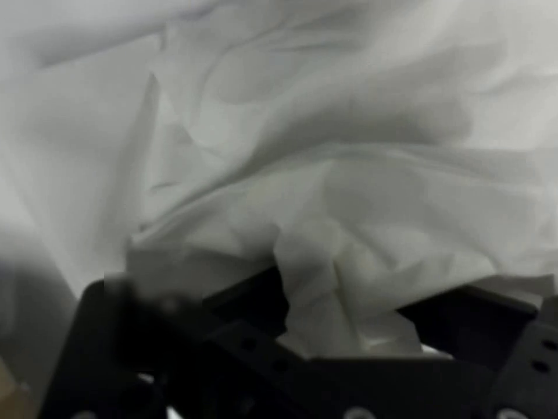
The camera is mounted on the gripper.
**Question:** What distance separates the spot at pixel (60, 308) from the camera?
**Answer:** 13.8cm

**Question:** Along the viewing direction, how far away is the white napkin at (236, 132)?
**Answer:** 13.0cm

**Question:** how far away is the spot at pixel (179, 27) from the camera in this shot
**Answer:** 12.6cm

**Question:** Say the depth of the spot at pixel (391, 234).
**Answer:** 12.9cm

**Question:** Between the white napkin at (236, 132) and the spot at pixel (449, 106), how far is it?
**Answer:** 6.5cm

